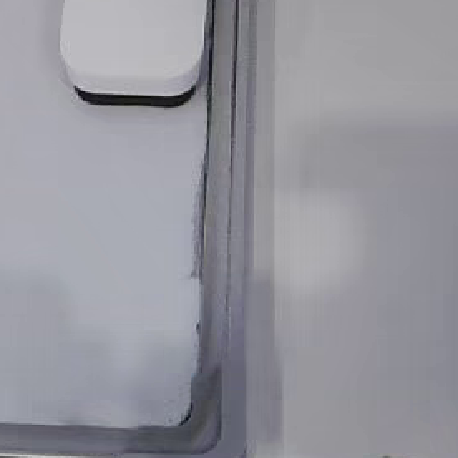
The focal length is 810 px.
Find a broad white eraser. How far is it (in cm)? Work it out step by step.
Location: (138, 35)
Endpoints: (60, 41), (204, 41)
Span in the image = 204 - 60 = 144 px
True span ≈ 6.2 cm
Depth = focal length * true span / span in the image = 810 * 6.2 / 144 = 34.9 cm
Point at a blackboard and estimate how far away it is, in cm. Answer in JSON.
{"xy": [228, 332], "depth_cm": 31.5}
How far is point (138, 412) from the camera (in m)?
0.303
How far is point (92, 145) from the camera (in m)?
0.357
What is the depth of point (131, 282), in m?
0.327
